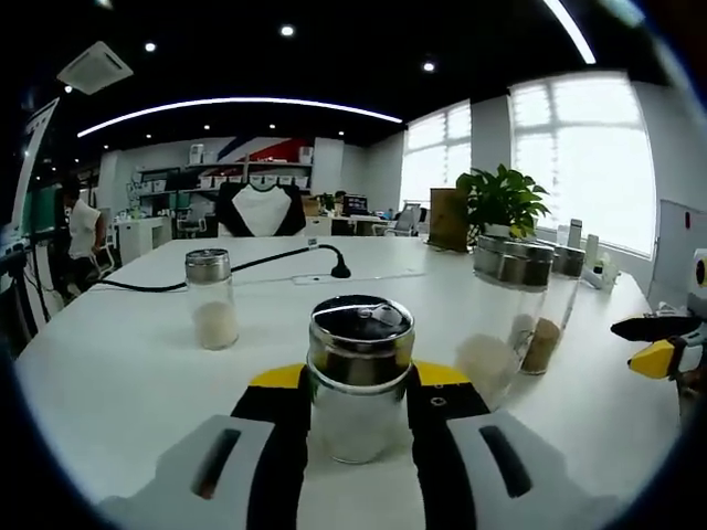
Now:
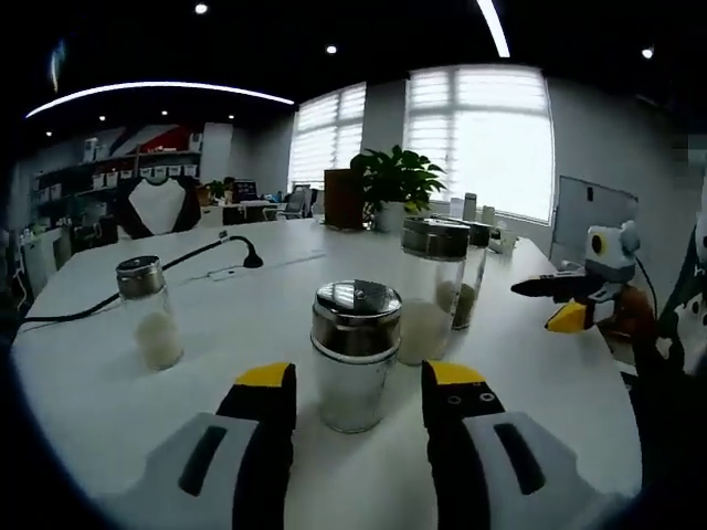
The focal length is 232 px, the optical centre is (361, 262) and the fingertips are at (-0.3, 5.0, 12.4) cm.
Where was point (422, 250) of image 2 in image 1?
[493, 273]
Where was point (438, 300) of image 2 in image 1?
[512, 338]
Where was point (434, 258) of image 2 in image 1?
[509, 286]
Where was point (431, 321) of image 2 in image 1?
[494, 361]
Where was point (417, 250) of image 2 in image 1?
[488, 273]
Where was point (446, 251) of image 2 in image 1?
[524, 277]
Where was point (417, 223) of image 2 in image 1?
[491, 241]
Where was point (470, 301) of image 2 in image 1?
[552, 342]
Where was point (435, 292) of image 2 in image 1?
[511, 327]
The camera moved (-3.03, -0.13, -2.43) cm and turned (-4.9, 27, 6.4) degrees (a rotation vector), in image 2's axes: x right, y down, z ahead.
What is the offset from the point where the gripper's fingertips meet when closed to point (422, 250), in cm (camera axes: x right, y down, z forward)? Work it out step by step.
Match in image 1: (493, 273)
Lens distortion: too large to triangulate
Depth by eye ≈ 15.9 cm
Right of the camera = (x − centre x) × depth / focal length = (422 − 361) × 15.9 / 232 = 4.2 cm
Down from the camera = (y − centre y) × depth / focal length = (250 − 262) × 15.9 / 232 = -0.8 cm
Offset = (right, down, depth) − fingertips = (4.2, -0.8, 15.9) − (-0.3, 5.0, 12.4) = (4.5, -5.8, 3.5) cm
Between the fingers? no
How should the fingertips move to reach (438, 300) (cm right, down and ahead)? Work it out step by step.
Match in image 1: (512, 338)
Lens distortion: too large to triangulate
Depth by eye ≈ 16.3 cm
Right of the camera ≈ 5.7 cm
Down from the camera ≈ 2.9 cm
Offset = (right, down, depth) − fingertips = (5.7, 2.9, 16.3) − (-0.3, 5.0, 12.4) = (6.0, -2.1, 3.9) cm
Between the fingers? no
